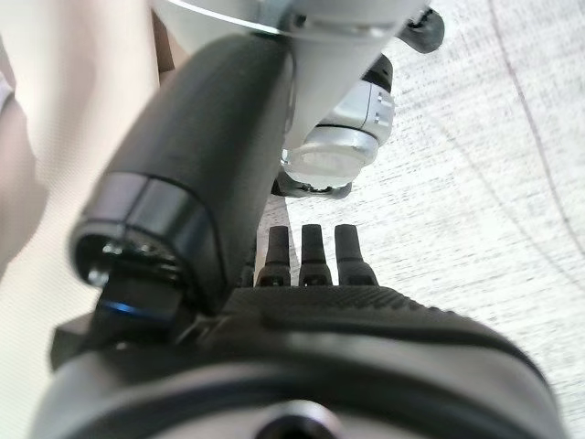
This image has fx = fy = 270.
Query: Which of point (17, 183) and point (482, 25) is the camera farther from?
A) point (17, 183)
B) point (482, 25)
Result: B
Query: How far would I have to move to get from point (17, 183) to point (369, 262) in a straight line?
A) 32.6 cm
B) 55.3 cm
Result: B
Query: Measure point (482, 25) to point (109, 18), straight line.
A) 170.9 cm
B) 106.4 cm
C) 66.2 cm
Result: C
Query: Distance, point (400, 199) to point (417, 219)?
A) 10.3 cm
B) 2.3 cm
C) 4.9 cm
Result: C
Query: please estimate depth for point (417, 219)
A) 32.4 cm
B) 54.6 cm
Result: B
